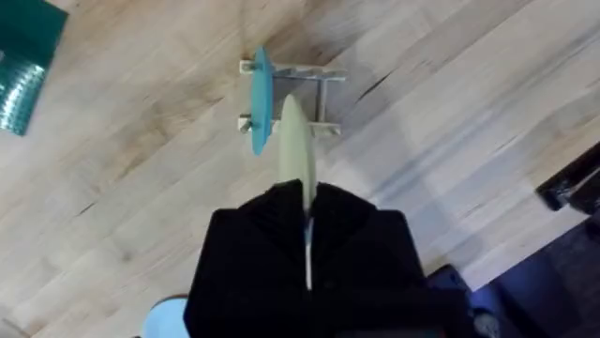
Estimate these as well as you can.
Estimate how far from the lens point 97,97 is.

I'd estimate 413 millimetres.

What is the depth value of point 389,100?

That's 435 millimetres.

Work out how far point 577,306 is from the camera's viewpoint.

1699 millimetres, roughly.

